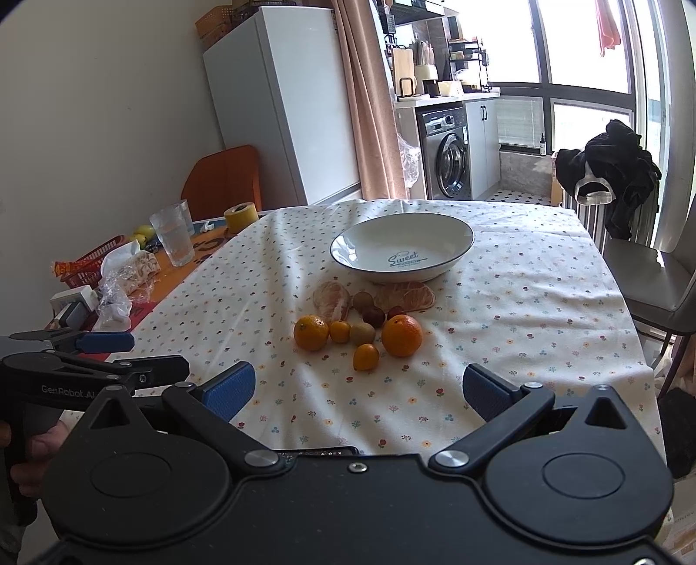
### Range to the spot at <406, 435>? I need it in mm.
249

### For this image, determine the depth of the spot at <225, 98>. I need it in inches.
47.6

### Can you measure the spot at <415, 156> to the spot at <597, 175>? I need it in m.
0.962

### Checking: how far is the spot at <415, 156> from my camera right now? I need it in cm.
162.7

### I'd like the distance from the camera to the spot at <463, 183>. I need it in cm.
212.8

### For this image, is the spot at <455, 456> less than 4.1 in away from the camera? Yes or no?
Yes.

